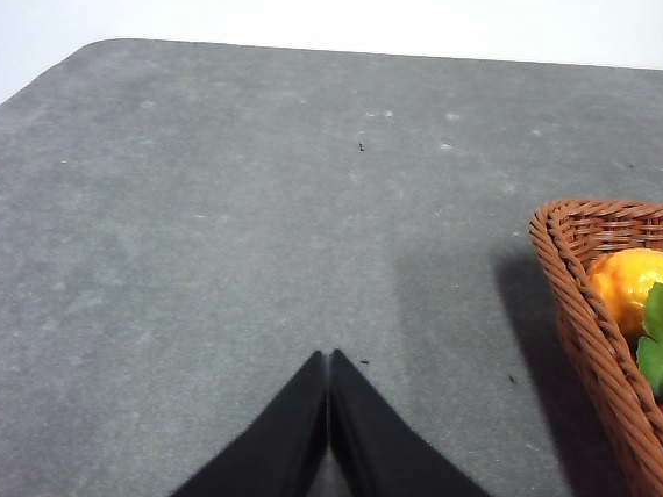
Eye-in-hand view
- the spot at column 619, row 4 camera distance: 67.1 cm
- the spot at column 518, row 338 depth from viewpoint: 29.7 cm
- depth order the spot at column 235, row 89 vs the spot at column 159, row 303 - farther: the spot at column 235, row 89
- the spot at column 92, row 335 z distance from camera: 28.2 cm
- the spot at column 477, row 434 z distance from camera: 24.6 cm
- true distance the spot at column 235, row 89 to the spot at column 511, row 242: 35.6 cm
